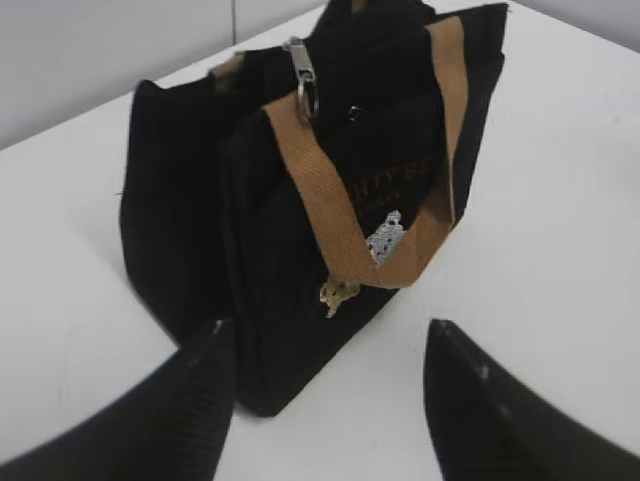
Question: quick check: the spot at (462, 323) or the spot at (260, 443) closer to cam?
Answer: Going with the spot at (260, 443).

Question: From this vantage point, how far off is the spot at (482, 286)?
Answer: Roughly 33.3 cm.

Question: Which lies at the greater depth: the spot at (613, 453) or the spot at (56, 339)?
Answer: I'd go with the spot at (56, 339).

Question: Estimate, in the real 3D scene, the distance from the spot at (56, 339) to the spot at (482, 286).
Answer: Close to 26.4 cm.

